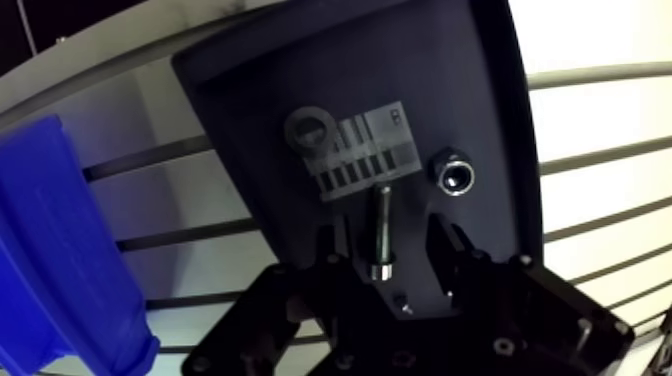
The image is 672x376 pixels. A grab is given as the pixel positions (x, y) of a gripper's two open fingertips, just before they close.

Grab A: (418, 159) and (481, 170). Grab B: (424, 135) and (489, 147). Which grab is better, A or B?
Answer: A

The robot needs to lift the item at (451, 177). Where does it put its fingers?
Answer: [[414, 191], [485, 142]]

